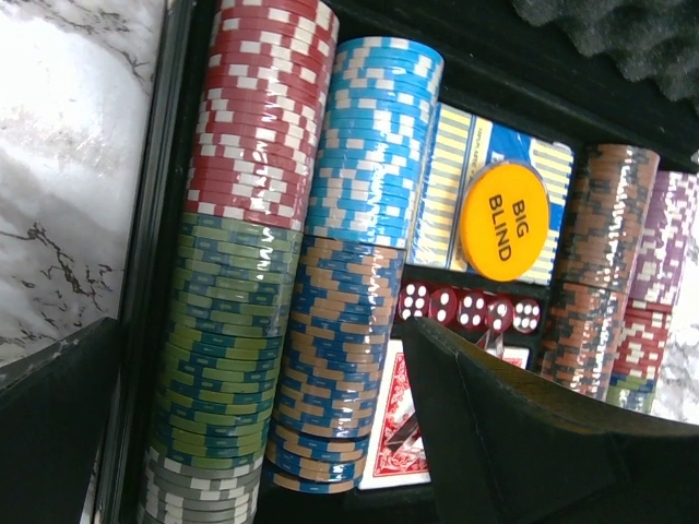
fingertips to the orange BIG BLIND button @ (505, 204) (m)	0.114
